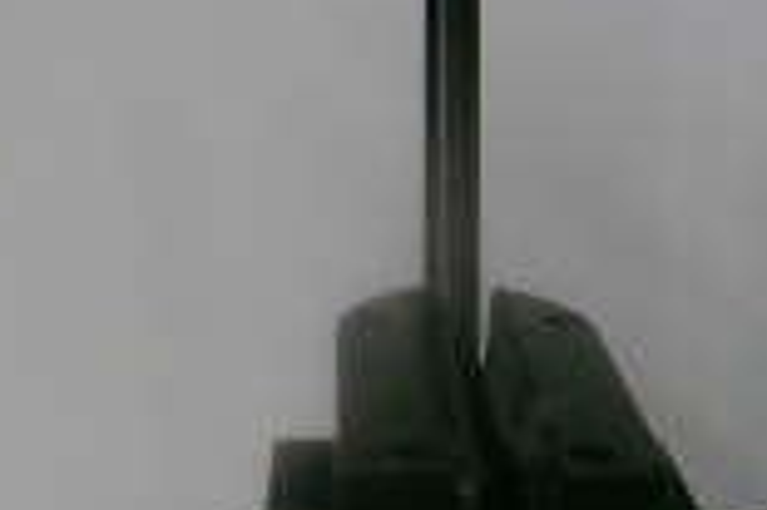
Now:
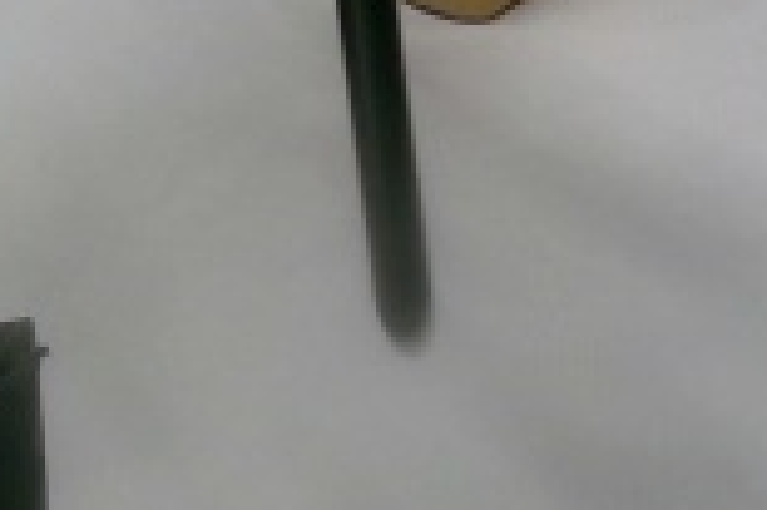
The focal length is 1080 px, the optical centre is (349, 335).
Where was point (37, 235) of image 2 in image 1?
out of view
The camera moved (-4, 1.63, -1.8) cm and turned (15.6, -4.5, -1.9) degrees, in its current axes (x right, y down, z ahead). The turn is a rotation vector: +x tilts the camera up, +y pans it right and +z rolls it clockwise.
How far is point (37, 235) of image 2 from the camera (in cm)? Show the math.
Match in image 1: out of view, so can't triangulate
Depth ≈ 31.9 cm
